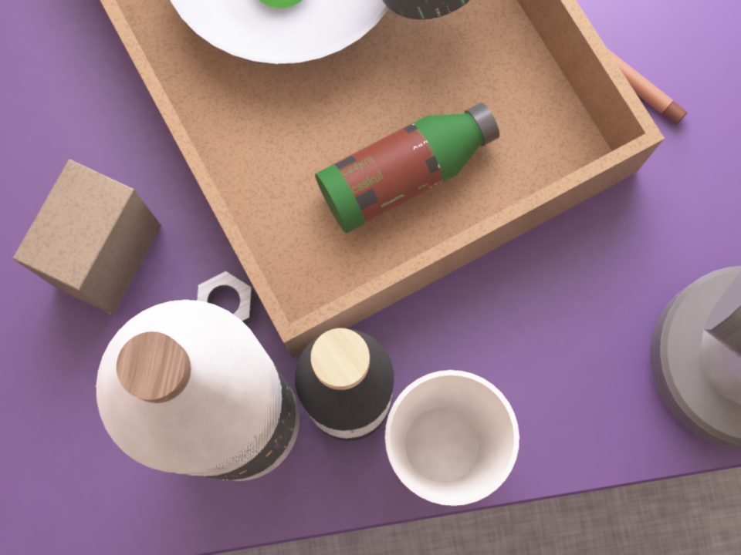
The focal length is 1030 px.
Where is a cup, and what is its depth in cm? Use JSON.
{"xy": [451, 437], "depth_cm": 74.4}
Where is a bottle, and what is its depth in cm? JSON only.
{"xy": [196, 394], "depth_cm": 47.4}
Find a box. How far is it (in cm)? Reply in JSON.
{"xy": [89, 237], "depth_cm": 68.1}
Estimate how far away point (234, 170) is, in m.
0.788
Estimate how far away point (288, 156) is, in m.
0.790
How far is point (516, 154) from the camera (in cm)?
79.1
